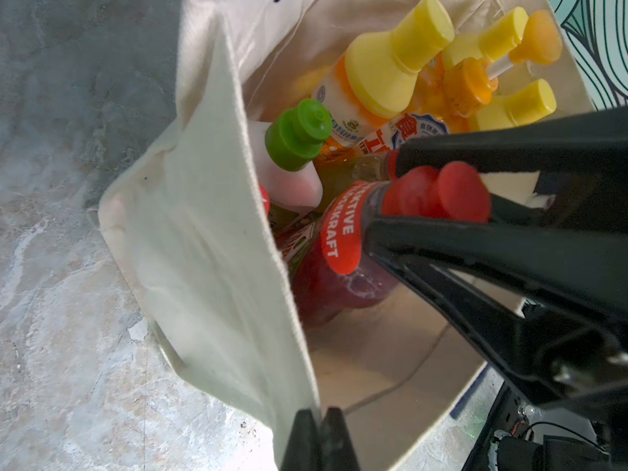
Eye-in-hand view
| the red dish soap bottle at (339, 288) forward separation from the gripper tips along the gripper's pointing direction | 0.078 metres |
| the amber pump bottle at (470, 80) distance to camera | 0.238 metres |
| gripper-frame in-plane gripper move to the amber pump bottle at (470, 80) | 0.117 metres to the right, 0.079 metres up |
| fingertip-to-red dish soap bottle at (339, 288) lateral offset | 0.013 metres to the right |
